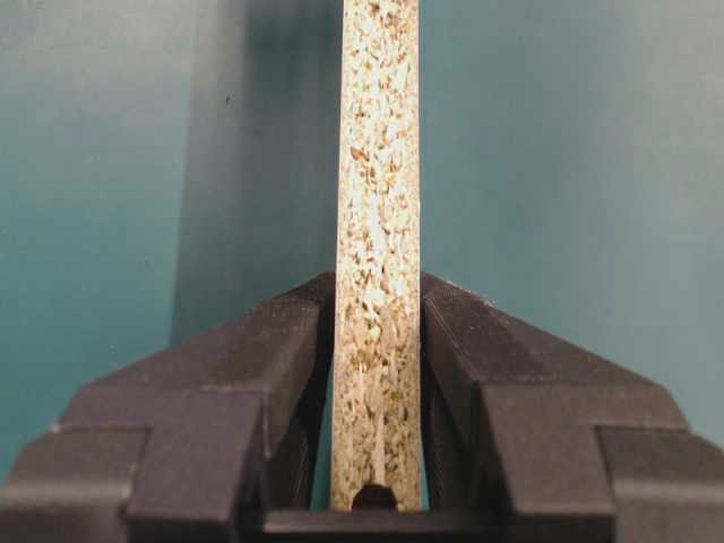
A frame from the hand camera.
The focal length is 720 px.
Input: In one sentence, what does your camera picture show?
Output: It shows a speckled, tan, particleboard-like strip between my two dark gripper fingers, against a plain teal surface.
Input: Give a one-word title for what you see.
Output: Particleboard
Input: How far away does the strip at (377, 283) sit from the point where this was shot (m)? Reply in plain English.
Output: Estimated at 0.141 meters.
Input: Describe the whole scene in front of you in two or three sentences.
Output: A long, straight piece with a speckled tan and cream surface, like particleboard, runs from the top of the view down between my two dark gripper fingers. Behind it is a smooth teal surface with a darker shadowed band to the left of the piece. The fingers are blurry near the bottom of the view.
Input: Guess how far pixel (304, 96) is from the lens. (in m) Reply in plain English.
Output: Somewhere near 0.192 meters.
